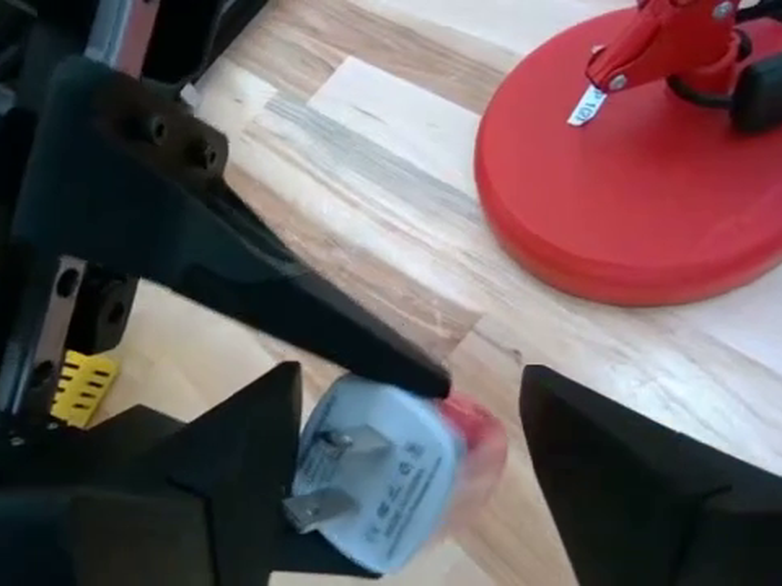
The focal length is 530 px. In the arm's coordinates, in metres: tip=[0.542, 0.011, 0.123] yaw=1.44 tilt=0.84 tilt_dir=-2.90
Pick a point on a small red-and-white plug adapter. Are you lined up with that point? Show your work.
Small red-and-white plug adapter: at (388, 466)
Where the gripper would land if it went straight down: (415, 386)
Gap right in the image ≈ -0.001 m
Gap up in the image ≈ -0.017 m
Image right, in the arm's axes = (cos(yaw), sin(yaw)) = (cos(1.44), sin(1.44)) = (0.130, 0.991)
Image up, in the arm's axes = (-sin(yaw), cos(yaw)) = (-0.991, 0.130)
Move = gap right · image right + gap up · image up = -0.001 · (0.130, 0.991) + (-0.017) · (-0.991, 0.130) = (0.017, -0.003) m
Target = tip + move = (0.542, 0.011) + (0.017, -0.003) = (0.559, 0.008) m
Distance to move = √(0.017² + (-0.003)²) = 0.017 m
Lined up (within 0.02 m)? 0.017 < 0.02, so yes
